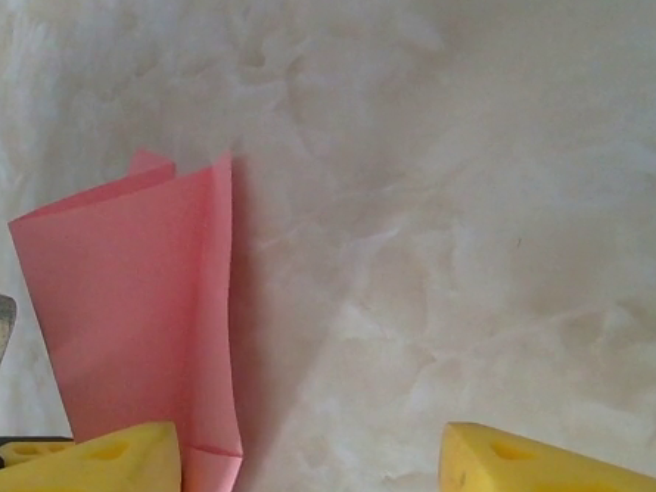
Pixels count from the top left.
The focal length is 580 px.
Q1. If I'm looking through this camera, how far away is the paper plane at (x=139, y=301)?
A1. 210mm

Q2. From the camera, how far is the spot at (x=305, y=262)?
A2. 183mm

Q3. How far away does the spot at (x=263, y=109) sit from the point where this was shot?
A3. 198mm

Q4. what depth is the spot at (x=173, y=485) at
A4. 91mm

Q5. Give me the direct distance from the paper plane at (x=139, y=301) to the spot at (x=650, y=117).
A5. 169mm

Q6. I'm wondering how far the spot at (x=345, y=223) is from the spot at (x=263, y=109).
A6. 55mm

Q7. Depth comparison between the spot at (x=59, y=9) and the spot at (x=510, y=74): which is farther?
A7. the spot at (x=59, y=9)

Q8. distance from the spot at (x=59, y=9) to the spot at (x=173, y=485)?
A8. 307mm

